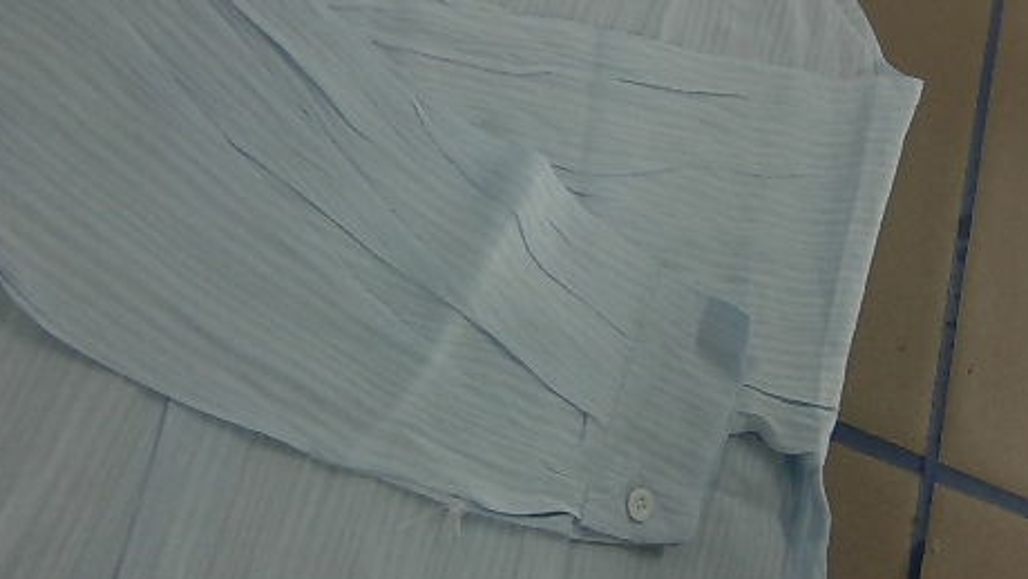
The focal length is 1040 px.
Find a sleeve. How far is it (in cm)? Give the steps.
Position in the image: (360, 278)
Edge pixels: (83, 350), (362, 36)
Span in pixels = sqrt((362 - 83)^2 + (350 - 36)^2) = 420 px
True span ≈ 13.5 cm
Distance from the camera = focal length * true span / span in pixels = 1040 * 13.5 / 420 = 33.4 cm
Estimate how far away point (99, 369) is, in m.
0.300
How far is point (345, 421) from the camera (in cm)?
34.1
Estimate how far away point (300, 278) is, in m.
0.337
